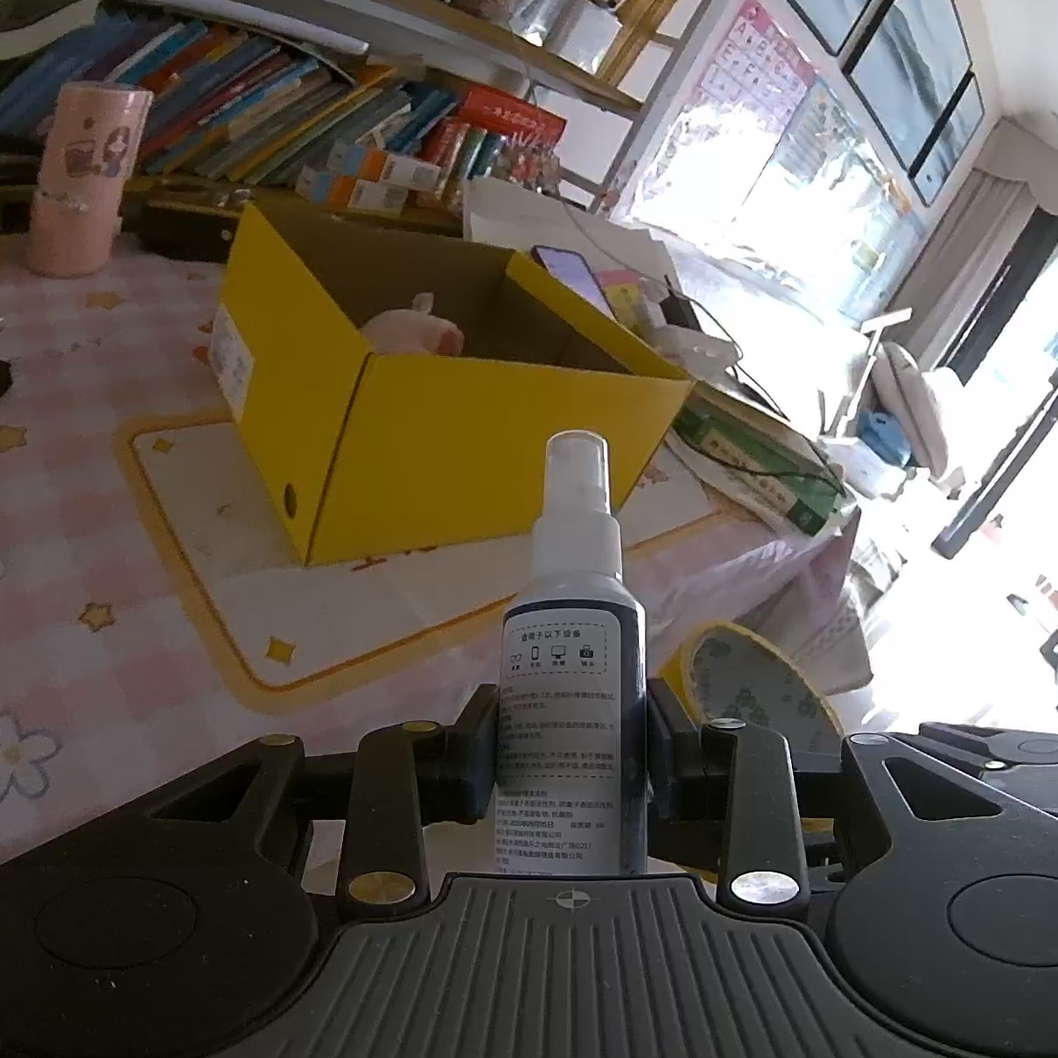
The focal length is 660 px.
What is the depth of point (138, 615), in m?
0.23
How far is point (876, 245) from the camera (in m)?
2.63
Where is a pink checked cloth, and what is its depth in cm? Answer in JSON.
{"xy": [31, 531], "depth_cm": 22.8}
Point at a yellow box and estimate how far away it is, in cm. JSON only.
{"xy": [434, 391], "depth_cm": 28.1}
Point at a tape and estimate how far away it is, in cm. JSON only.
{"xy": [749, 689], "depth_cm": 24.5}
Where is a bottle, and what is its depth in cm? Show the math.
Position in the image: (574, 689)
Edges: (502, 654), (645, 653)
Size in the image = sqrt((645 - 502)^2 + (654 - 653)^2) = 143 px
Actual size: about 3.0 cm
Depth = focal length * actual size / size in the image = 660 * 3.0 / 143 = 13.8 cm
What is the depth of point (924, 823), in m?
0.07
